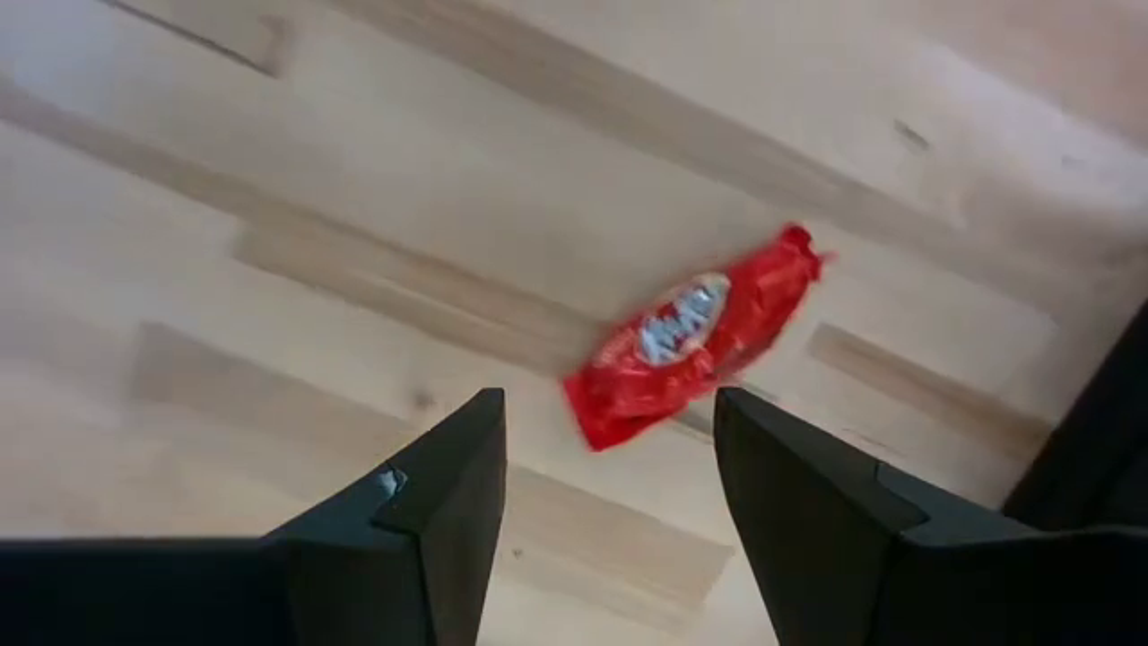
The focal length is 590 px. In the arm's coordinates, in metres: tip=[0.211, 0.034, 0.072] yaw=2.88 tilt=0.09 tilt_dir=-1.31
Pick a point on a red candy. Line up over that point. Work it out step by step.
Red candy: at (691, 341)
Going straight down, the gripper lands at: (614, 303)
Gap right in the image: about 0.022 m
Gap up in the image: about -0.006 m
Image right, in the arm's axes = (cos(yaw), sin(yaw)) = (cos(2.88), sin(2.88)) = (-0.966, 0.259)
Image up, in the arm's axes = (-sin(yaw), cos(yaw)) = (-0.259, -0.966)
Move = gap right * image right + gap up * image up = 0.022 * (-0.966, 0.259) + (-0.006) * (-0.259, -0.966) = (-0.020, 0.011) m
Goal = tip + move = (0.211, 0.034) + (-0.020, 0.011) = (0.191, 0.045) m
Length of the move = sqrt((-0.020)^2 + 0.011^2) = 0.023 m
Lined up before moving (within 0.02 m)? 0.023 >= 0.02, so no
